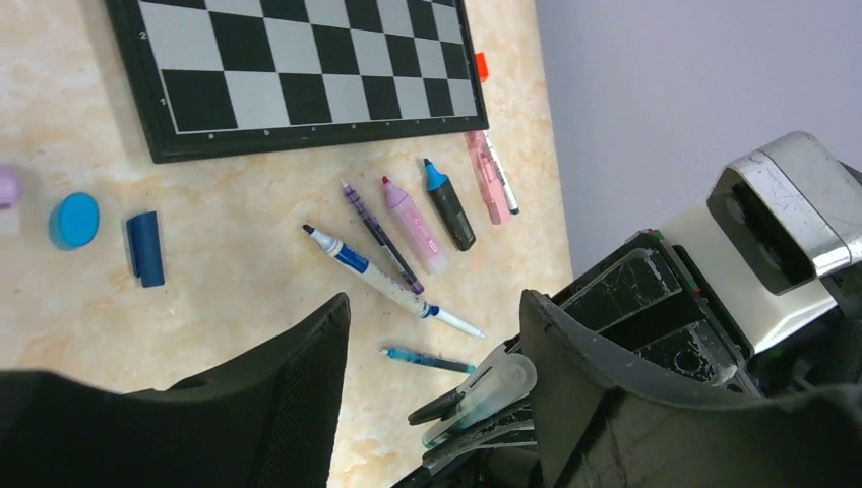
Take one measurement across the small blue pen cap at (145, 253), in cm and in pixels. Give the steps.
Real span ≈ 3.9 cm
Edges: (140, 215), (150, 285)
Span in the image = sqrt((150 - 140)^2 + (285 - 215)^2) = 71 px
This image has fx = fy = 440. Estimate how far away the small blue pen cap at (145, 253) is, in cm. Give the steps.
Distance = focal length * real span / span in the image = 440 * 3.9 / 71 = 24.2 cm
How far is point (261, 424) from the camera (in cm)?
6.7
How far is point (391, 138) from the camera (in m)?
0.36
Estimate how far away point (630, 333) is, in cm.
17.1
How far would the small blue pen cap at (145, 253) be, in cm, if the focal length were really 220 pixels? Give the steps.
Distance = focal length * real span / span in the image = 220 * 3.9 / 71 = 12.1 cm
